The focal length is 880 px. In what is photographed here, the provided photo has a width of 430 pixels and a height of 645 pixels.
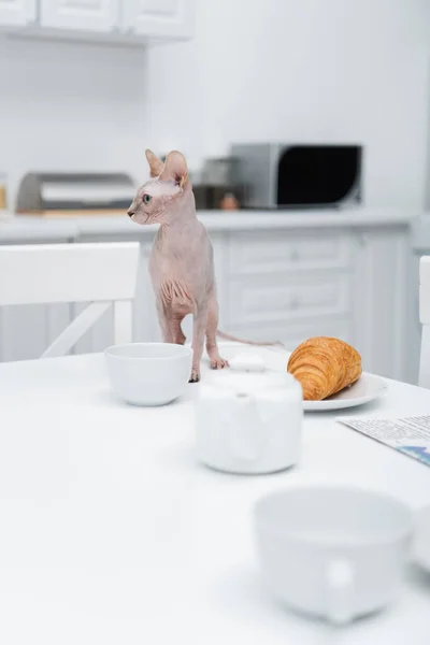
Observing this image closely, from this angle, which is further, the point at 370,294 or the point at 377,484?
the point at 370,294

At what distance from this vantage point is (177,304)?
3.75ft

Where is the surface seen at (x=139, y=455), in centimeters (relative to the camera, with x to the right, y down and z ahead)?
(-7, 13, 86)

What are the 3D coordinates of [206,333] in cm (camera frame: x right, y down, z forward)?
(-1, 2, 122)

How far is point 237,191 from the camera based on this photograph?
347 centimetres

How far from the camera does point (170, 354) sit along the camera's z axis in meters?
1.10

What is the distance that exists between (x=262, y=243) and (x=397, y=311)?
77 centimetres

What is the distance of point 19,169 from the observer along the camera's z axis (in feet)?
10.6

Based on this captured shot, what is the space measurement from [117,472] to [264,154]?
8.64 ft

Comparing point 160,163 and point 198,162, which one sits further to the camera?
point 198,162

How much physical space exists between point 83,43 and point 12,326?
123 centimetres

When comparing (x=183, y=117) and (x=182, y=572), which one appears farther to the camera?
(x=183, y=117)

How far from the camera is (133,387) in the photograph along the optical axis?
102 cm

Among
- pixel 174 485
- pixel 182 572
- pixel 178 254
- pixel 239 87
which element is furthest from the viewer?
pixel 239 87

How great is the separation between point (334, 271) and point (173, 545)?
2755 millimetres

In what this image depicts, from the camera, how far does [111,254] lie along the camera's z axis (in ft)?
5.15

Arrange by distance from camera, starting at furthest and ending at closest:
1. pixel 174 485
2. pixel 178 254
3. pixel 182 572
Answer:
pixel 178 254 → pixel 174 485 → pixel 182 572

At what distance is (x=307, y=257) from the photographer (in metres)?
3.25

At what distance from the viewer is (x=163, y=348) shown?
111 centimetres

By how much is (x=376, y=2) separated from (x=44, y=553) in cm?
382

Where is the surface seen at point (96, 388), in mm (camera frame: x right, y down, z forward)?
(-153, 85, 1136)

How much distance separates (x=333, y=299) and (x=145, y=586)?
2.84 m

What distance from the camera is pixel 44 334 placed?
274 centimetres
